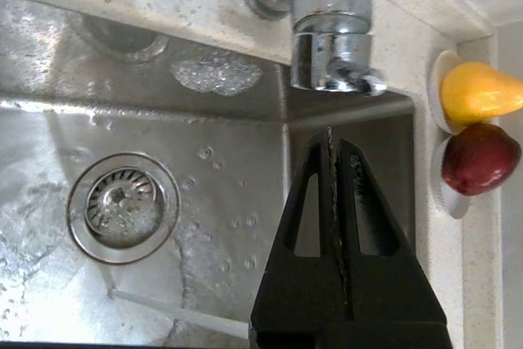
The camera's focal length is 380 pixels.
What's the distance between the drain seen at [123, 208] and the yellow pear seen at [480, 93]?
436 mm

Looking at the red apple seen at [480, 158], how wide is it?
79 mm

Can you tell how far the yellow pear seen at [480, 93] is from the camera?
451 mm

